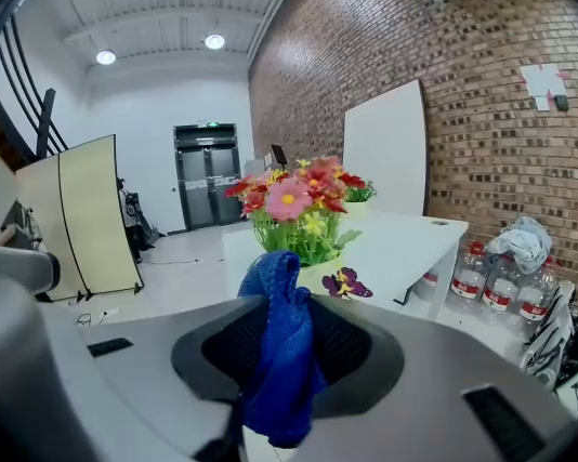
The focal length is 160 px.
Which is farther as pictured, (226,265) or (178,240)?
(178,240)

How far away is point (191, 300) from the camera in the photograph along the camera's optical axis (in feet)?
4.707

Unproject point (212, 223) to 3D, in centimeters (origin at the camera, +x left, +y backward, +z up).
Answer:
(239.5, -484.7, 21.3)

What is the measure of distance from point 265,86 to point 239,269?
469.0cm

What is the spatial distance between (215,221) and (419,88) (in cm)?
535.3

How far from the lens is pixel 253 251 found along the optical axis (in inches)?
17.99

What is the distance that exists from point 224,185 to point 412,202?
492.5 cm

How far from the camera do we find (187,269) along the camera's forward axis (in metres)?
2.073

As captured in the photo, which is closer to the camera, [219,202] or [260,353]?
[260,353]

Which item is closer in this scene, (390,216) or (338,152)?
(390,216)

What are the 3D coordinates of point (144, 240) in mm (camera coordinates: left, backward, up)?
(3189, -2931, -278)

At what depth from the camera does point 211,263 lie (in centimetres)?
224.7

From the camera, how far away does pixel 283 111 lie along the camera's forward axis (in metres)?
2.780

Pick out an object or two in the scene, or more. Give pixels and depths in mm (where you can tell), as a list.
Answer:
- brick wall (463, 107)
- dark double door (209, 187): 4594 mm
- small green sign (206, 124): 4006 mm
- white sheet (541, 81)

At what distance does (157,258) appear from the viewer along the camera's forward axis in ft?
8.330

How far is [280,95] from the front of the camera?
269.4 cm

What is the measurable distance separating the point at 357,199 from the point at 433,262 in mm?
460

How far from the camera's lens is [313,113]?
2.056 metres
